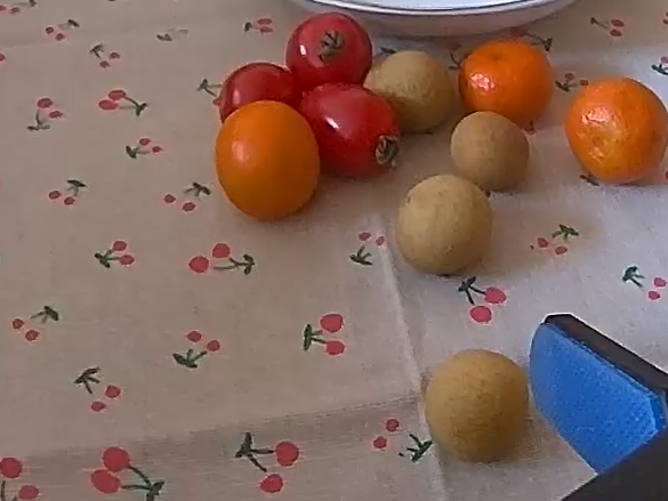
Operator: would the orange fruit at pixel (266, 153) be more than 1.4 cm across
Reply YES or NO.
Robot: YES
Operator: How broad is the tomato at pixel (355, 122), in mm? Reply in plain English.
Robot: The width of the tomato at pixel (355, 122) is 26 mm.
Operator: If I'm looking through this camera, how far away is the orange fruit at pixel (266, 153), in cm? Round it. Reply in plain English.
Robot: In this image, the depth of the orange fruit at pixel (266, 153) is roughly 26 cm.
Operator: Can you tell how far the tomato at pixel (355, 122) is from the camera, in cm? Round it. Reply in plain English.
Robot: Seen from the camera, the tomato at pixel (355, 122) lies at a depth of 27 cm.
